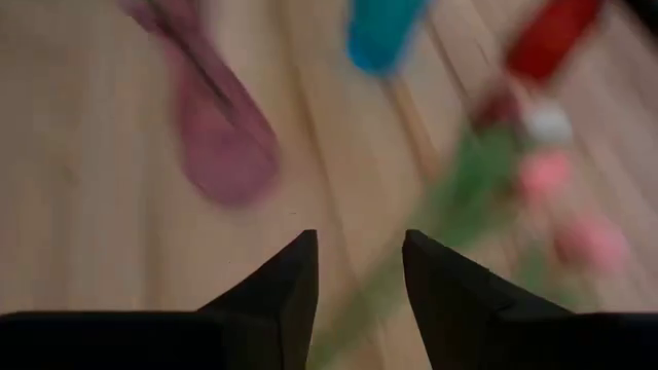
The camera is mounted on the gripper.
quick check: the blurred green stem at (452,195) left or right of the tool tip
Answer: right
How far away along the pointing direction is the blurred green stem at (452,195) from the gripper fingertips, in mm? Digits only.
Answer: 133
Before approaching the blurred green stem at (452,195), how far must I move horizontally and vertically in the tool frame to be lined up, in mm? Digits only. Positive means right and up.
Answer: [79, -38]
